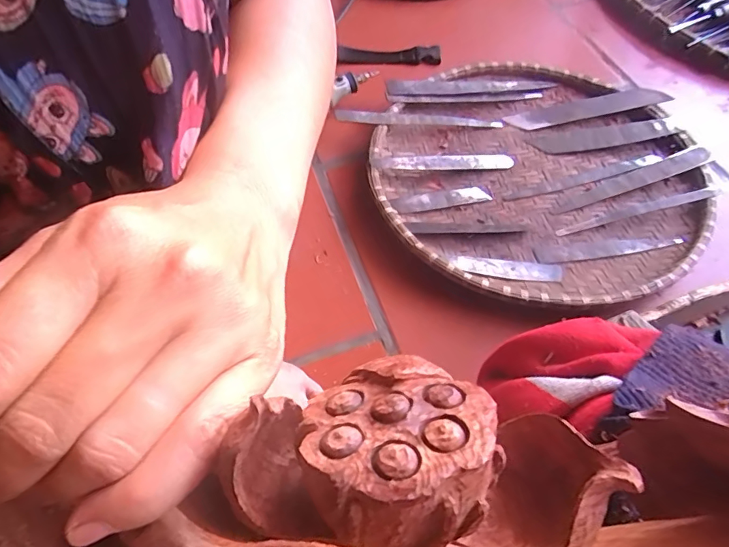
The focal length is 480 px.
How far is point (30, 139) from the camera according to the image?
0.159 meters

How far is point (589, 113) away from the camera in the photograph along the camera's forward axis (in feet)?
1.853

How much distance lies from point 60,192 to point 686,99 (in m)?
0.684

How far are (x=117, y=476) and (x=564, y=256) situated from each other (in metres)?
0.449

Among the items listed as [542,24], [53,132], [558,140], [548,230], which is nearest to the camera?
[53,132]

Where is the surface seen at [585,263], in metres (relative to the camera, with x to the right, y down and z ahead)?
(0.211, -0.010, 0.464)

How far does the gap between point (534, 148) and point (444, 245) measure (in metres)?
0.170

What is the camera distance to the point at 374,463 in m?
0.093

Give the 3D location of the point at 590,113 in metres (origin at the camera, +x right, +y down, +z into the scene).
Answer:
(0.263, -0.187, 0.564)

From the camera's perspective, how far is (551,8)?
70.0 cm

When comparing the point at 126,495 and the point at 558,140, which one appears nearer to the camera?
the point at 126,495

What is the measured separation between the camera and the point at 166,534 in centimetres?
14.0

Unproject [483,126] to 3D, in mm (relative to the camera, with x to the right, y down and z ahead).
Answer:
(140, -173, 565)

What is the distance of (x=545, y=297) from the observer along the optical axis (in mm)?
415

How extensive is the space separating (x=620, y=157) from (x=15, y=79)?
1.800 feet

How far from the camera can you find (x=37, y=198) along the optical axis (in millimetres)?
191

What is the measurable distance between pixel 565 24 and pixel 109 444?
783 mm

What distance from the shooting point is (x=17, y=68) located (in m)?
0.140

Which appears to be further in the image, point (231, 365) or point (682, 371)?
point (682, 371)

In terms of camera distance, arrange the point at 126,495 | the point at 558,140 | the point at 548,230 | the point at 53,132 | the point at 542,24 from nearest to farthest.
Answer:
1. the point at 126,495
2. the point at 53,132
3. the point at 548,230
4. the point at 558,140
5. the point at 542,24

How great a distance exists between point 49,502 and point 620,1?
2.643 ft

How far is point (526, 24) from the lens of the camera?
0.716 m
